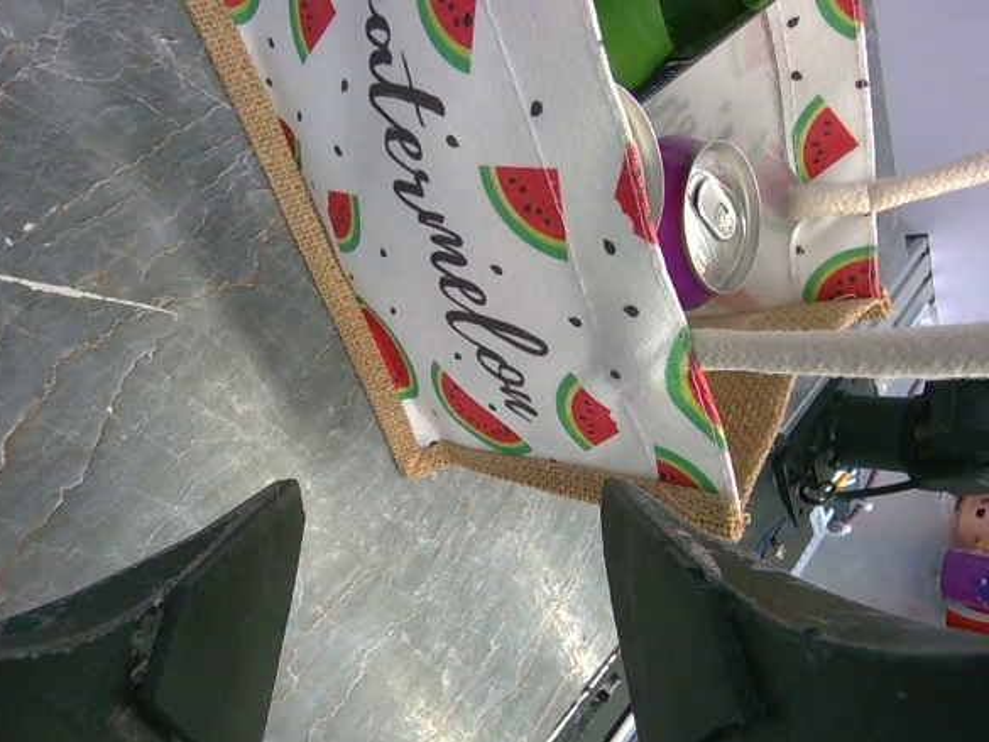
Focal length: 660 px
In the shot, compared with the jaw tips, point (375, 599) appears lower.
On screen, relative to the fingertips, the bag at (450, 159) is higher.
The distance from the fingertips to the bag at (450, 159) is 0.09 meters.
